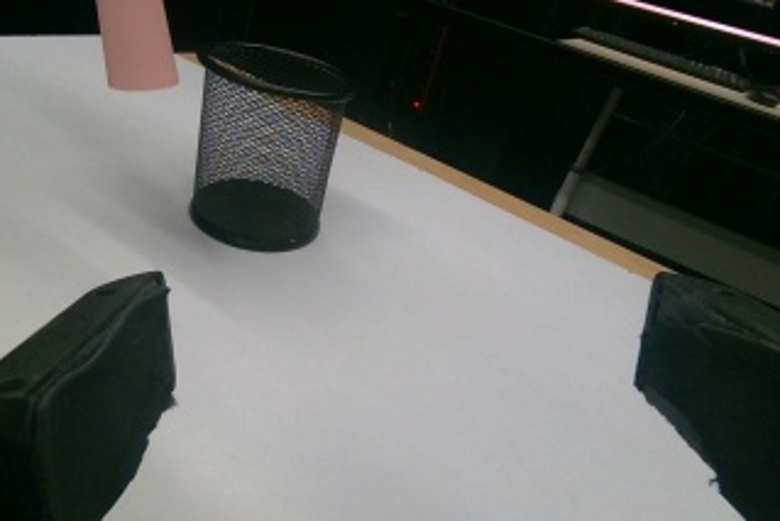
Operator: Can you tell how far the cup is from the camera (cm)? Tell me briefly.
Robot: It's about 28.2cm away.
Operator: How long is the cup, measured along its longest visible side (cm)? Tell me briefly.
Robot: around 12.8cm
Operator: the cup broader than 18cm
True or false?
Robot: false
